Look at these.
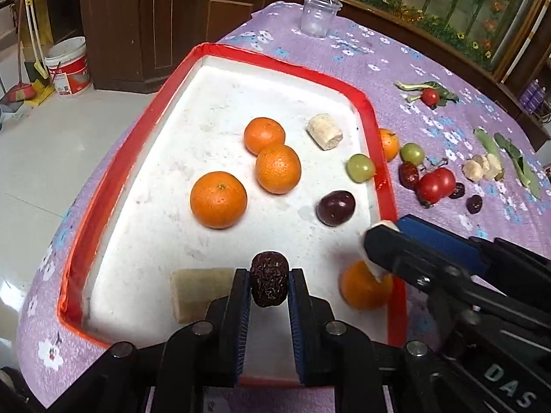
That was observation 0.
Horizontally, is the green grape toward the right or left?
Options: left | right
right
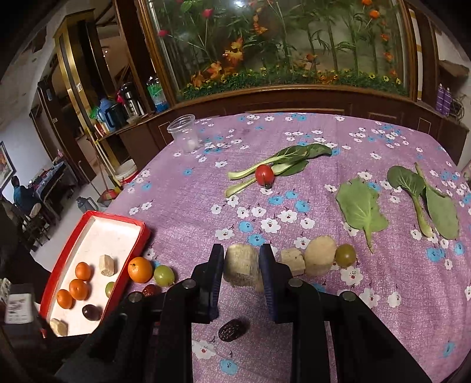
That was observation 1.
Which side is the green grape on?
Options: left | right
right
